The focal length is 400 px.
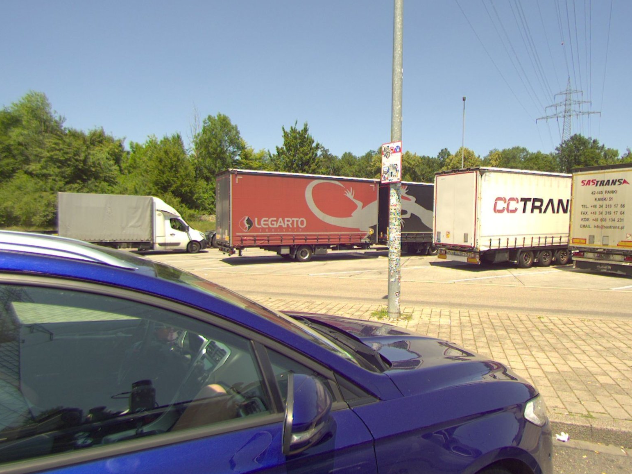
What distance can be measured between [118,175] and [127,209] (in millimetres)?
23645

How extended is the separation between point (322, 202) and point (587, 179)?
441 inches

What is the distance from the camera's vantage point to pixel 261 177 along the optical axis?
59.4 ft

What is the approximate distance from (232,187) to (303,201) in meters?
3.40

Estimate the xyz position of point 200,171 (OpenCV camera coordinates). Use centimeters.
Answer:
(-1276, -700, 4565)

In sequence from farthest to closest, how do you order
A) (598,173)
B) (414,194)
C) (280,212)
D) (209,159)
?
(209,159), (414,194), (280,212), (598,173)

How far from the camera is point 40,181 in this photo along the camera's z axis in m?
36.8

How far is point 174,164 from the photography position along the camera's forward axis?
125 feet

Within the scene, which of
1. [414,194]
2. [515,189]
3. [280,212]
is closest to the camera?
[515,189]

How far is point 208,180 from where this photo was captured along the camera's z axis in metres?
41.7

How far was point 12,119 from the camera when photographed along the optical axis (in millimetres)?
45733

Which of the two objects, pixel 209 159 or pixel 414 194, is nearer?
pixel 414 194

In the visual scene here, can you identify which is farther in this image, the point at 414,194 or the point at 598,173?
the point at 414,194

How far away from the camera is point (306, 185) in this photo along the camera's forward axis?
62.8 ft

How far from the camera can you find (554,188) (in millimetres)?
17612

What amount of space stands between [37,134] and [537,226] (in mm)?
47653

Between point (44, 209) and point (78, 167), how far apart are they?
32.6 feet

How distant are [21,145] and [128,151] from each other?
36.0ft

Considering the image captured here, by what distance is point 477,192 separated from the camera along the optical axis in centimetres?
1548

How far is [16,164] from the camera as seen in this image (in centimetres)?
4499

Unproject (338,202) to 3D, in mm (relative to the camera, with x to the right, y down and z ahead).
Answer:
(1124, -1644, 19938)

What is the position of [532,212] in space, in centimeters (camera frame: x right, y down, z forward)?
(944, -102, 1703)

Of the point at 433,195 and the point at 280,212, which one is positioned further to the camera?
the point at 280,212
